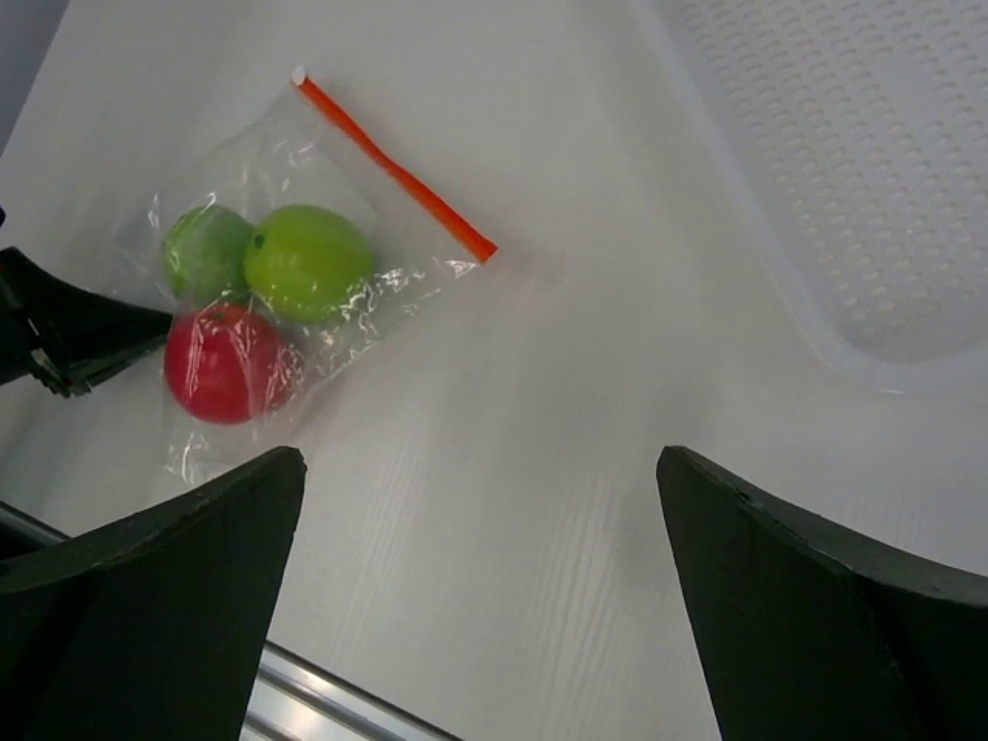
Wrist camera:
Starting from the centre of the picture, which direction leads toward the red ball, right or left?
left
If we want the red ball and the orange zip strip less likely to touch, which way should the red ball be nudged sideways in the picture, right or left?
left
